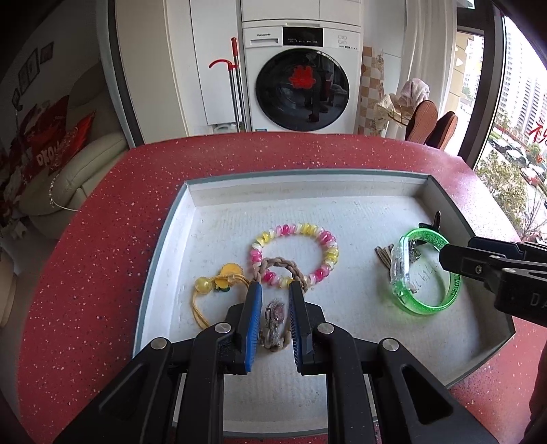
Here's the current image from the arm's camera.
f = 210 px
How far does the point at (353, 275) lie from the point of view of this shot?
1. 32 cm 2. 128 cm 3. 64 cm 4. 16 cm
4.
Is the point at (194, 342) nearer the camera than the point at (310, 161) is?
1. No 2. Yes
2.
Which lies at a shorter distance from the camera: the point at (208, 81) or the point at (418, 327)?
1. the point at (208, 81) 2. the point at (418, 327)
2.
